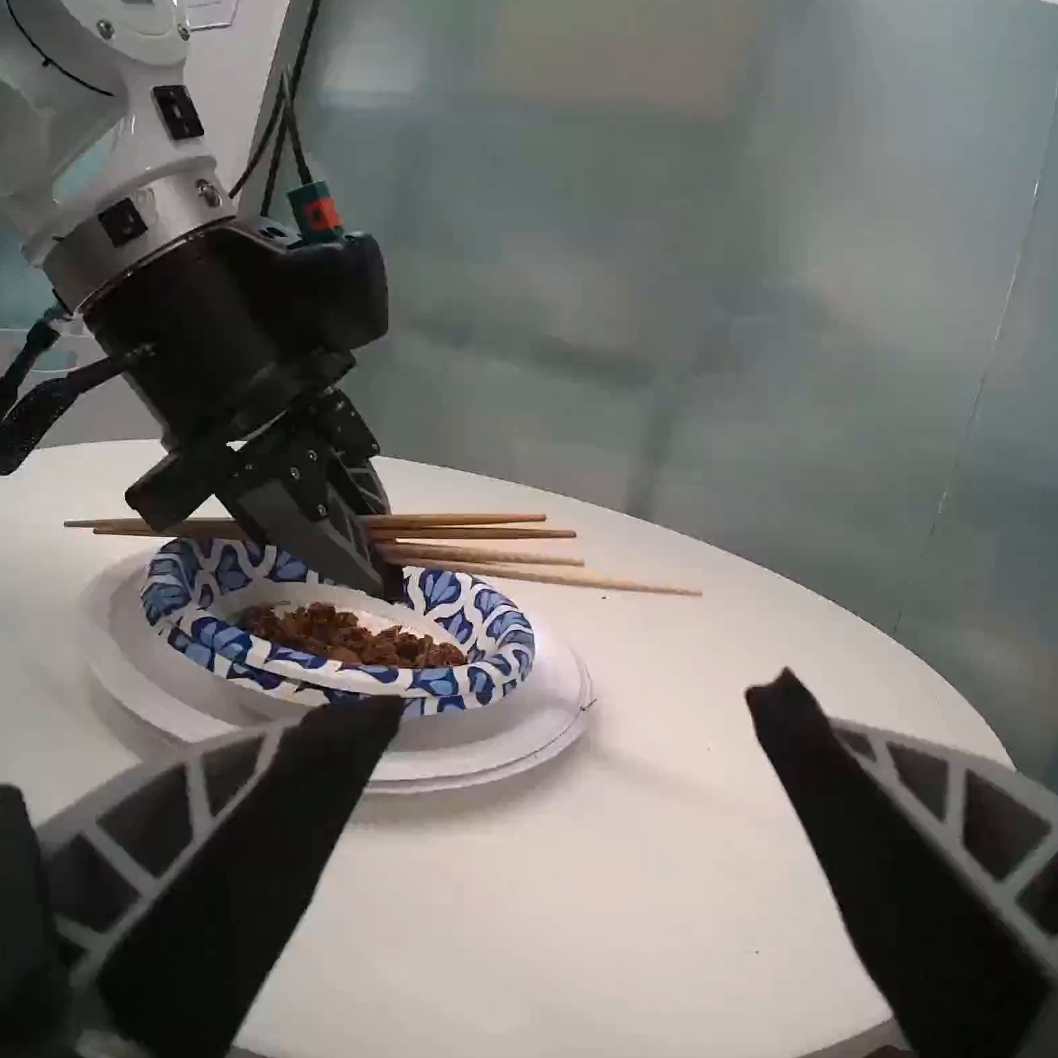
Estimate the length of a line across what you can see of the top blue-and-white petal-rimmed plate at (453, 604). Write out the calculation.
Real size ≈ 16.3 cm
Edges: (143, 605), (533, 659)
Apparent size = √((533 - 143)² + (659 - 605)²) = 394 px
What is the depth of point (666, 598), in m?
0.639
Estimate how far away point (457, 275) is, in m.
1.140
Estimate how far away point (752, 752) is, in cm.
38.1
